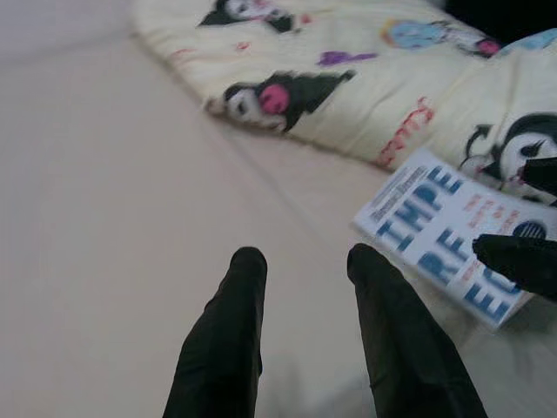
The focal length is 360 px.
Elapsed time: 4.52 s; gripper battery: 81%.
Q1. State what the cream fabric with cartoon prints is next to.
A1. The cream cartoon-print fabric is next to a white book with blue lettering.

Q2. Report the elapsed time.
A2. The elapsed time is 4.52 s.

Q3. Which is farther out, the surface at (371,369) or the surface at (440,270)?
A3. the surface at (440,270)

Q4. What's the distance to the surface at (369,278) from the camera position? Measure in m. No need to be exact.
A4. ~0.08 m

Q5. What's the range from the camera to the surface at (274,231)? Measure in m. No need to be exact.
A5. ~0.46 m

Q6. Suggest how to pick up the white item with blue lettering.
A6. Grip it gently by its edges.

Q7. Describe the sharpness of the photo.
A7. Slightly blurry and soft.

Q8. So how far away from us is the booklet near (452,234) in this picture? Measure in m. No need to be exact.
A8. ~0.43 m

